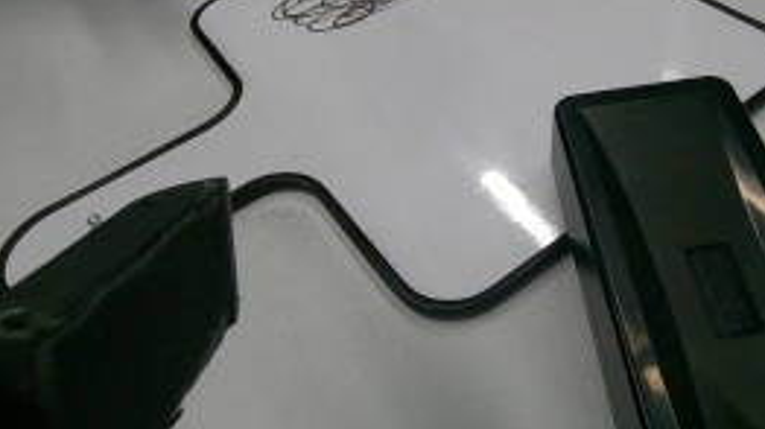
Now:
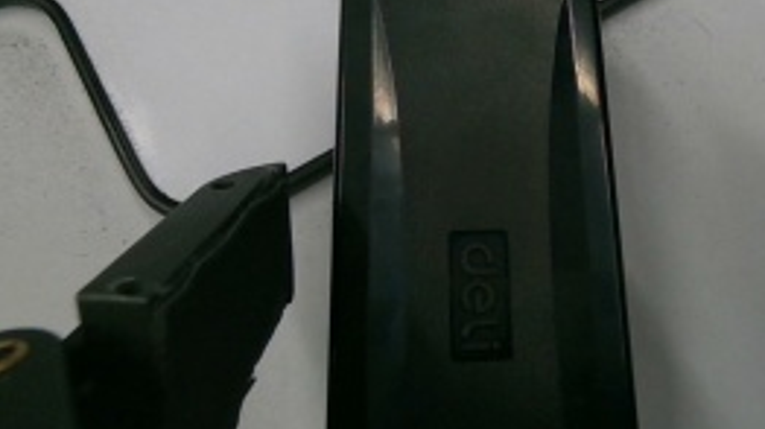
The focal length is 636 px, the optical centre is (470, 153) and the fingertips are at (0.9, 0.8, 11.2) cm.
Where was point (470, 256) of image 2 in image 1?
[705, 265]
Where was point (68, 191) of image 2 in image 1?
[340, 310]
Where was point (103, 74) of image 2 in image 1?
[358, 220]
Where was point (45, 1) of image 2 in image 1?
[304, 180]
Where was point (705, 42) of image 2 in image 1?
out of view
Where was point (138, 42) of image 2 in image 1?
[379, 197]
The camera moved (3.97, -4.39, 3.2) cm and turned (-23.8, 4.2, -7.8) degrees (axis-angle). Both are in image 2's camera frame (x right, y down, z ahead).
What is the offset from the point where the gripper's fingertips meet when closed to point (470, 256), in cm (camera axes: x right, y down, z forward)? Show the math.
Match in image 1: (705, 265)
Lens distortion: small
With the camera's turn undone = (705, 265) rotated by (23.8, -4.2, 7.8) degrees = (655, 26)
Shift in y = 26 - 256 = -230 px
Pixels from centre = 26 - 153 = -127 px
Depth = (focal length * move down - pixels from centre * move ahead) / shift = (636 * (-4.39) - (-127) * 3.2) / (-230) = (-2792.04 - (-406.4)) / (-230) = -2385.64 / (-230) = 10.4 cm
Right of the camera = (x - centre x) * depth / focal length = (470 - 470) * 10.4 / 636 = 0.0 cm
Down from the camera = (y - centre y) * depth / focal length = (256 - 153) * 10.4 / 636 = 1.7 cm
From the fingertips = (right, down, depth) - fingertips = (0.0, 1.7, 10.4) - (0.9, 0.8, 11.2) = (-0.9, 0.9, -0.8) cm
Is that point where the fingertips would close? yes
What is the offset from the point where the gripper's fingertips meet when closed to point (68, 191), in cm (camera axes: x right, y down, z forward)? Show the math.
Match in image 1: (340, 310)
Lens distortion: small
With the camera's turn undone = (340, 310) rotated by (23.8, -4.2, 7.8) degrees = (289, 20)
Shift in x = 289 - 68 = 221 px
Pixels from centre = 289 - 470 = -181 px
Depth = (focal length * move right - pixels from centre * move ahead) / shift = (636 * 3.97 - (-181) * 3.2) / 221 = (2524.92 - (-579.2)) / 221 = 3104.12 / 221 = 14.0 cm
Right of the camera = (x - centre x) * depth / focal length = (68 - 470) * 14.0 / 636 = -8.8 cm
Down from the camera = (y - centre y) * depth / focal length = (191 - 153) * 14.0 / 636 = 0.8 cm
From the fingertips = (right, down, depth) - fingertips = (-8.8, 0.8, 14.0) - (0.9, 0.8, 11.2) = (-9.7, 0.0, 2.8) cm
Is that point where the fingertips would close? no
